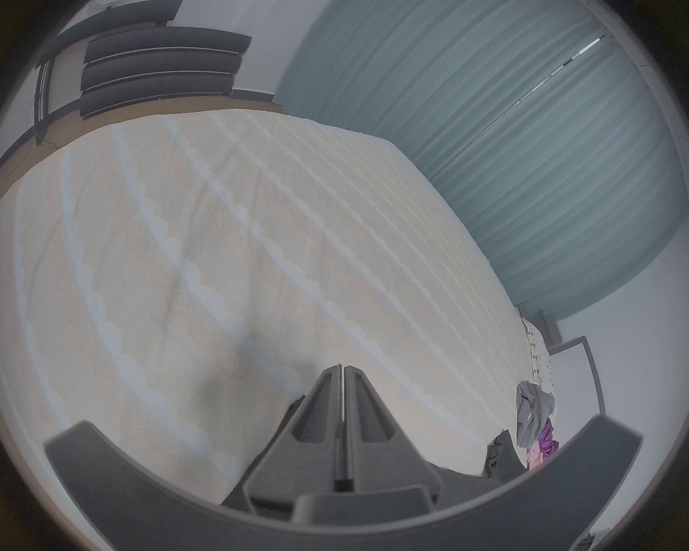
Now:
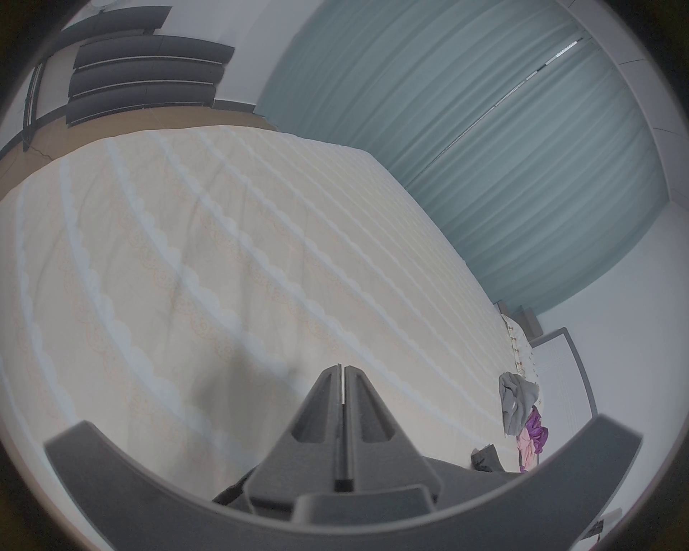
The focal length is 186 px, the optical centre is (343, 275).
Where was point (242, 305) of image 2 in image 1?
[249, 307]
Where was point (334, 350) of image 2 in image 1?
[354, 361]
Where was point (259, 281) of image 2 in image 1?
[271, 279]
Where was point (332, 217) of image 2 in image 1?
[355, 207]
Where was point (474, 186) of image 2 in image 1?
[501, 182]
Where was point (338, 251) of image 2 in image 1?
[362, 246]
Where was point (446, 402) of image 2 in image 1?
[466, 415]
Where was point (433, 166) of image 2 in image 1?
[459, 159]
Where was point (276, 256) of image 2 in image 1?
[292, 250]
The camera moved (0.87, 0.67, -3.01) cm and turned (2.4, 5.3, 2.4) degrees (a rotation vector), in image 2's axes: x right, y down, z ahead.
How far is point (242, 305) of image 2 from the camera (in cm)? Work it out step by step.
Match in image 1: (249, 307)
Lens distortion: too large to triangulate
Estimated depth ≈ 15.9 cm
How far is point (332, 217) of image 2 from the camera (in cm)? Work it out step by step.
Match in image 1: (355, 207)
Lens distortion: small
Corrected for the turn = (355, 207) rotated by (-2.4, -5.3, -2.4) degrees = (335, 216)
Disparity in x = 335 - 332 = 3 px, too small to triangulate
Estimated depth ≈ 33.3 cm
